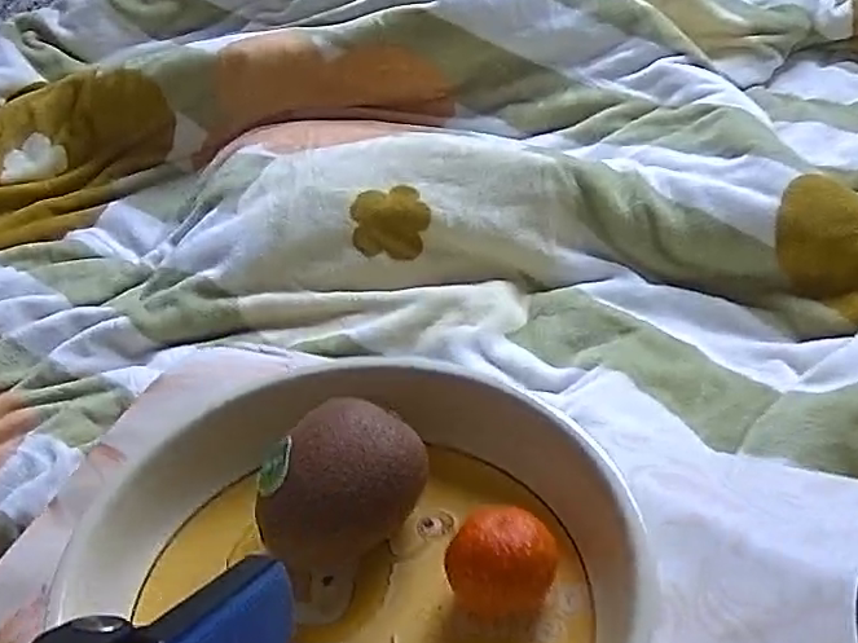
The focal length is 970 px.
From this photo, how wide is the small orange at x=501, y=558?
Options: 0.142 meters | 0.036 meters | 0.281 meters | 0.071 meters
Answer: 0.036 meters
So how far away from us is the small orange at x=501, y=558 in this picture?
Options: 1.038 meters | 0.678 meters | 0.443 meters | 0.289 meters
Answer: 0.289 meters
